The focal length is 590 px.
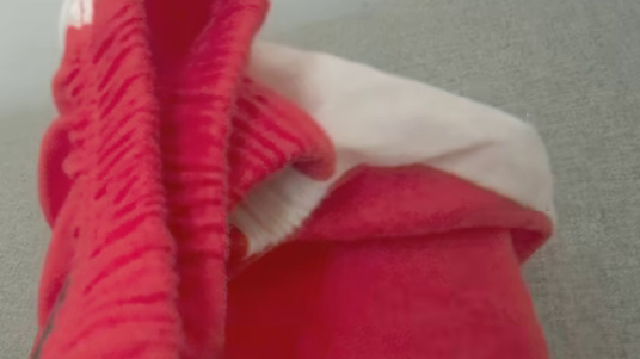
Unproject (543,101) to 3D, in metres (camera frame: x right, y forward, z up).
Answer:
(0.072, 0.226, 0.024)

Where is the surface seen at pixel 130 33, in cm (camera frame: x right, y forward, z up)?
(-2.9, 9.1, 2.3)

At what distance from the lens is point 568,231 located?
18.8 centimetres

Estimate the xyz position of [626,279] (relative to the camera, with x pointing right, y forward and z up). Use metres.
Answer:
(0.077, 0.174, -0.027)

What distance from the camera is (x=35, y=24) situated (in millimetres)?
485

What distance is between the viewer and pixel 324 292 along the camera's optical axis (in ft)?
0.444

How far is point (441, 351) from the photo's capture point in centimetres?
13.4

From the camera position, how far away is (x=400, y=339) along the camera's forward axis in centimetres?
13.5

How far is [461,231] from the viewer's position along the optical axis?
140mm

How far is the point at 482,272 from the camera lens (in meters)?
0.139

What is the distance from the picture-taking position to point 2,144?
1.124ft

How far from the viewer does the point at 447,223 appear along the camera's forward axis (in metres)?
0.135

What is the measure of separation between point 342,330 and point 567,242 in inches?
3.24
